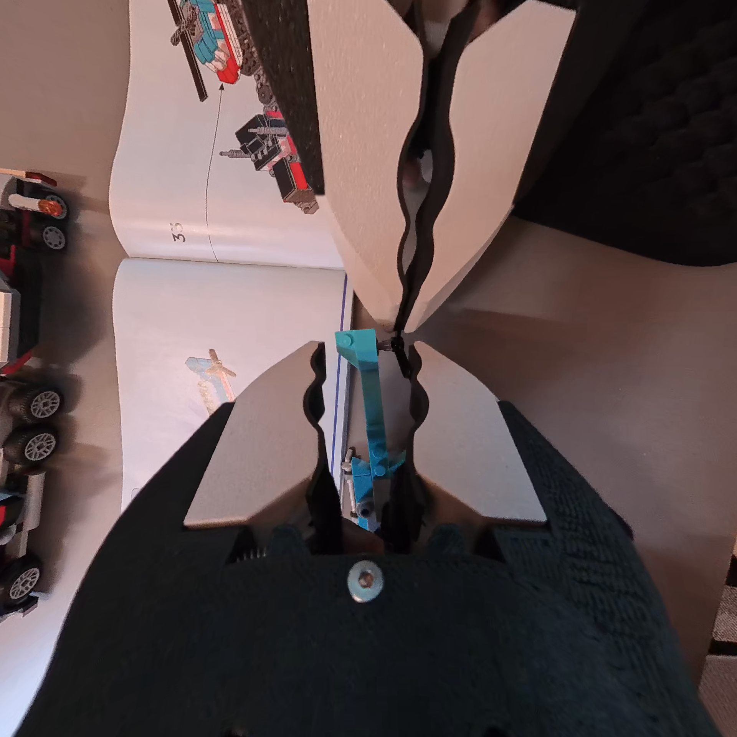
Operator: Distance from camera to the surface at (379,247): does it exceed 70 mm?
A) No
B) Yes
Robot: B
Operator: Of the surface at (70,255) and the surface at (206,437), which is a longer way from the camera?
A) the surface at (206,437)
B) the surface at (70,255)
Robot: B
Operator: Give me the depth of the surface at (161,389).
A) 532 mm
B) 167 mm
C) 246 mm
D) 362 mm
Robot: B
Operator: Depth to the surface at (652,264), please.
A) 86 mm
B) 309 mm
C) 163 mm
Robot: C
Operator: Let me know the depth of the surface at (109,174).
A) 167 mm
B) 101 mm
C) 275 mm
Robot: A
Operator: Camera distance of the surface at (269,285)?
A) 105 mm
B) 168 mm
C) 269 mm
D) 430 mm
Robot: B
